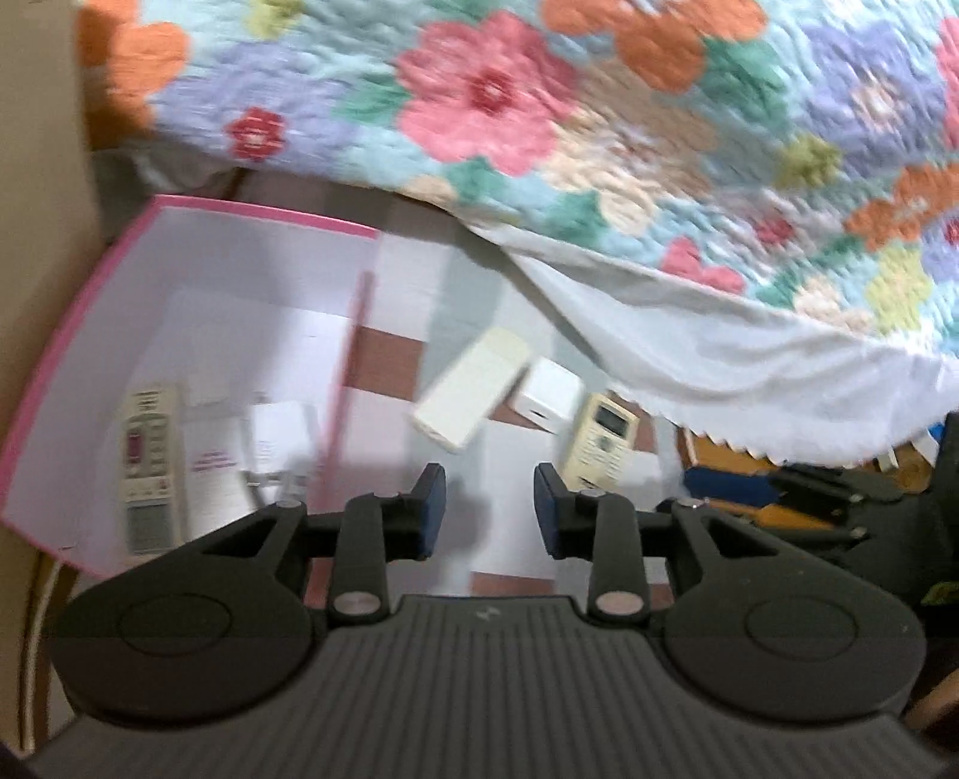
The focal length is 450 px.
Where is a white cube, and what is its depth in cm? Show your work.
Position in the image: (549, 396)
Edge pixels: (523, 379), (577, 413)
Span in the image = √((577 - 523)² + (413 - 379)²) = 64 px
Real span ≈ 5.7 cm
Distance = focal length · real span / span in the image = 450 · 5.7 / 64 = 40.1 cm
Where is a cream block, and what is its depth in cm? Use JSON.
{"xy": [473, 388], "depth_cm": 38.7}
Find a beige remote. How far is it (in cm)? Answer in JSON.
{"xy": [603, 441], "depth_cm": 39.6}
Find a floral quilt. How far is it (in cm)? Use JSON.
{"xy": [539, 106], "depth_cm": 33.8}
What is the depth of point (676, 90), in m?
0.268
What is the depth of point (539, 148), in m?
0.355
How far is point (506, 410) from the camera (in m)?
0.403
